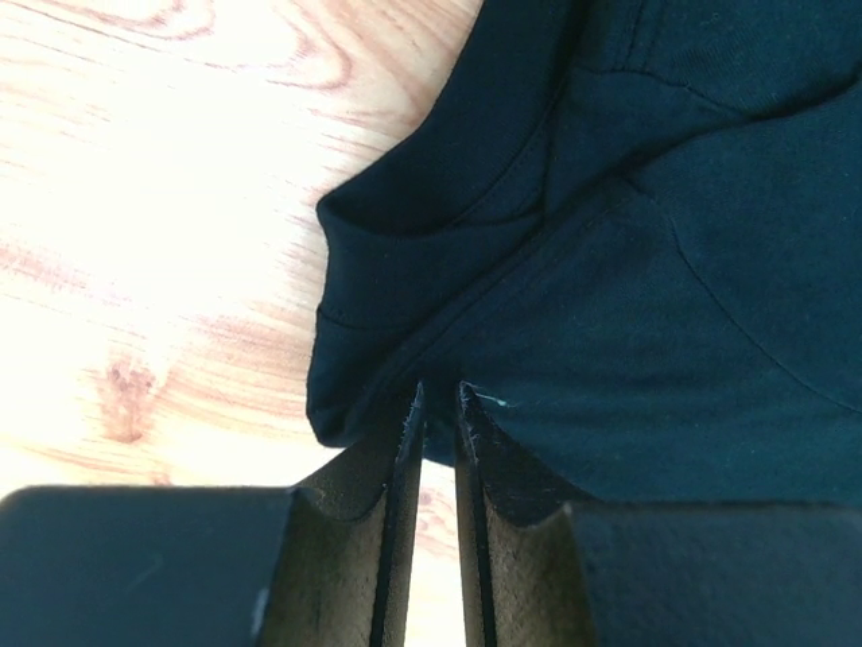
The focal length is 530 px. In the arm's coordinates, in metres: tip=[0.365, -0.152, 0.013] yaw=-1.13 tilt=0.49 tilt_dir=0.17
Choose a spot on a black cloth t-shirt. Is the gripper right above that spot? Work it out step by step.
Black cloth t-shirt: pixel (609, 239)
Spot straight below the gripper: (435, 398)
Offset right in the image ≈ 0.046 m
Offset up in the image ≈ 0.046 m
Image right, in the arm's axes = (cos(yaw), sin(yaw)) = (cos(-1.13), sin(-1.13)) = (0.427, -0.904)
Image up, in the arm's axes = (-sin(yaw), cos(yaw)) = (0.904, 0.427)
Move = offset right · image right + offset up · image up = 0.046 · (0.427, -0.904) + 0.046 · (0.904, 0.427) = (0.061, -0.022) m
Goal = tip + move = (0.365, -0.152) + (0.061, -0.022) = (0.426, -0.174) m
Distance to move = √(0.061² + (-0.022)²) = 0.065 m
Lined up (within 0.02 m)? 0.065 ≥ 0.02, so no
